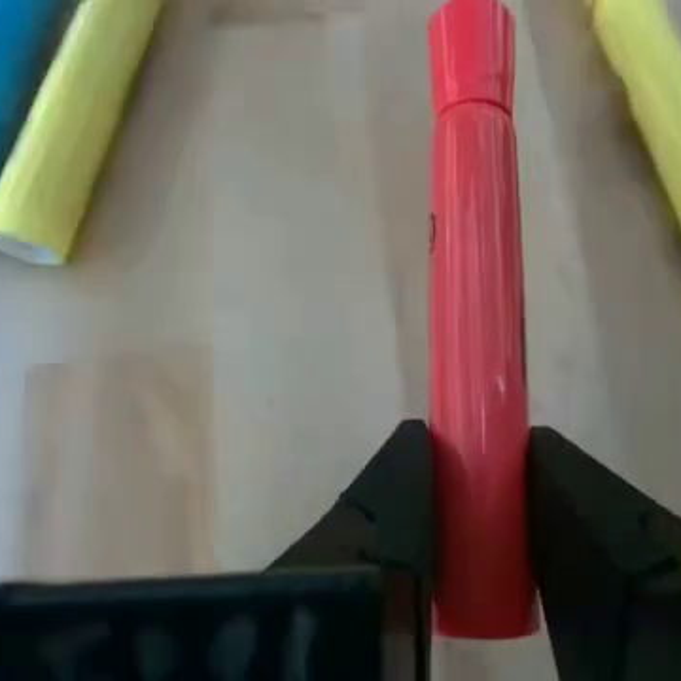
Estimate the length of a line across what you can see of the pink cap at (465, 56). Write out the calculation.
Actual size: about 1.5 cm
Edge pixels: (432, 56), (513, 56)
Size in pixels = 513 - 432 = 81 px
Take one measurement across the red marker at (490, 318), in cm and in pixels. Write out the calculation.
Actual size: about 1.5 cm
Edge pixels: (433, 320), (523, 318)
Size in pixels = sqrt((523 - 433)^2 + (320 - 318)^2) = 90 px
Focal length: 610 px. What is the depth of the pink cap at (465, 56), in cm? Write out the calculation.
Distance from the camera = focal length * actual size / size in pixels = 610 * 1.5 / 81 = 11.3 cm
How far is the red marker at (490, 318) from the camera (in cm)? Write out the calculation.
Distance from the camera = focal length * actual size / size in pixels = 610 * 1.5 / 90 = 10.2 cm
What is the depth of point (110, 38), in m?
0.160
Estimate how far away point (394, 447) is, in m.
0.095
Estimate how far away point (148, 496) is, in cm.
13.7
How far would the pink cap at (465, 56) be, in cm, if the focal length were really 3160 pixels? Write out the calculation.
Distance from the camera = focal length * actual size / size in pixels = 3160 * 1.5 / 81 = 58.5 cm
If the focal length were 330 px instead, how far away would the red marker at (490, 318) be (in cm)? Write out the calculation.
Distance from the camera = focal length * actual size / size in pixels = 330 * 1.5 / 90 = 5.5 cm
